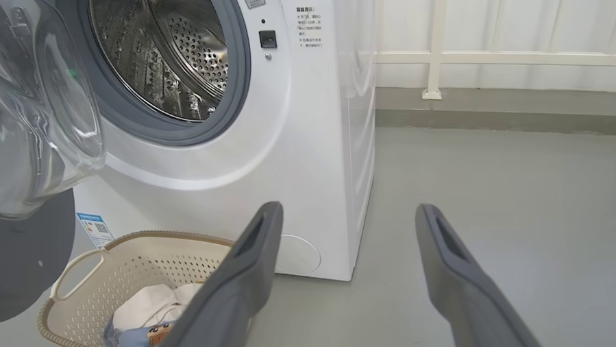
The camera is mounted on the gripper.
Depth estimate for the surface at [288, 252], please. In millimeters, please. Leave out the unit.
610

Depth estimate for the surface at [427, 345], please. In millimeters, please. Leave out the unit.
514

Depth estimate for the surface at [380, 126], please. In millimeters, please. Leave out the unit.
1196

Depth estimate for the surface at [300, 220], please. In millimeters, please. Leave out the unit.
561

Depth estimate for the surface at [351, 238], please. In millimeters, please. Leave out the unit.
584

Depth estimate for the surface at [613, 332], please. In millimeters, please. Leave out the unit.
479

